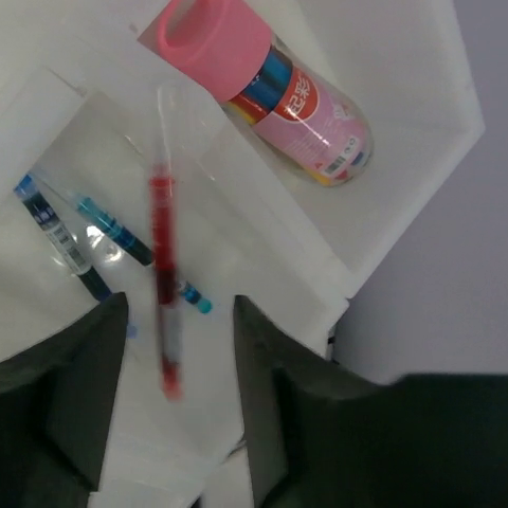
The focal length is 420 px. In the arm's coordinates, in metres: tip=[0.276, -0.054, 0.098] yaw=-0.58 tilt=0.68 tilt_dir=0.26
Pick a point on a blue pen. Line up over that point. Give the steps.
Blue pen: pixel (83, 203)
Going straight down, the gripper lands at: (114, 240)
Offset right in the image ~ -0.013 m
Offset up in the image ~ 0.019 m
Image right, in the arm's axes = (cos(yaw), sin(yaw)) = (cos(-0.58), sin(-0.58)) = (0.836, -0.548)
Image up, in the arm's axes = (-sin(yaw), cos(yaw)) = (0.548, 0.836)
Move = offset right * image right + offset up * image up = -0.013 * (0.836, -0.548) + 0.019 * (0.548, 0.836) = (0.000, 0.023) m
Target = tip + move = (0.276, -0.054) + (0.000, 0.023) = (0.276, -0.031) m
Length of the move = sqrt(0.000**2 + 0.023**2) = 0.023 m
Lined up before moving (within 0.02 m)? 0.023 >= 0.02, so no
